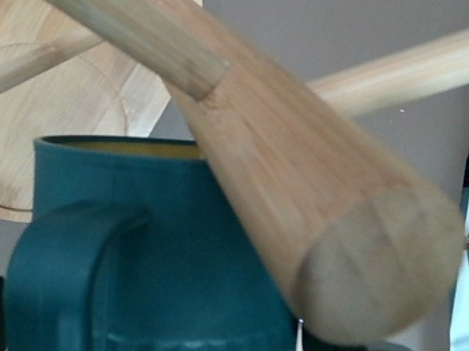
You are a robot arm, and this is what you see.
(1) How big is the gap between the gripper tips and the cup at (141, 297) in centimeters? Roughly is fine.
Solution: 6 centimetres
